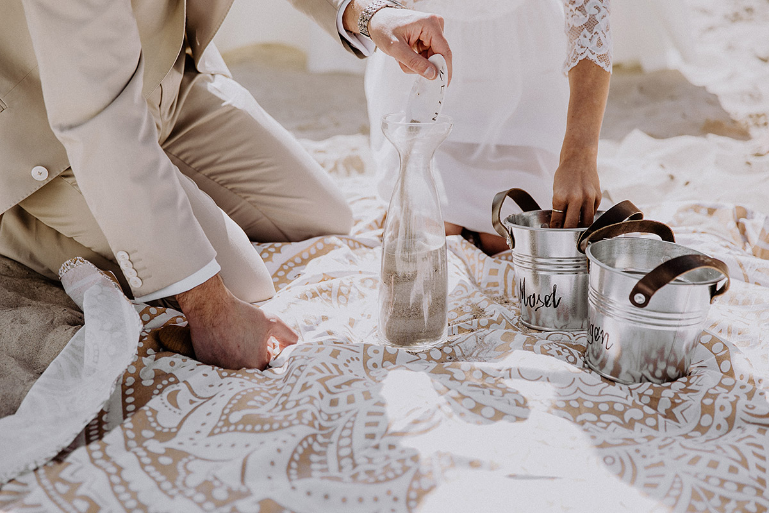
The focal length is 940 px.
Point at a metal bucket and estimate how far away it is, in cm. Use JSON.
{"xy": [550, 261], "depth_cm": 115.8}
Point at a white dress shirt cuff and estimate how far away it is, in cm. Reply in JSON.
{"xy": [184, 283], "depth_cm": 107.9}
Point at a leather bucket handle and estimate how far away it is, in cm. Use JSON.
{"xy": [673, 274], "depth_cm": 95.8}
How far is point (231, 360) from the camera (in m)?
1.103
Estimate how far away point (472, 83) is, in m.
1.623
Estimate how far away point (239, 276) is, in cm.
126.8
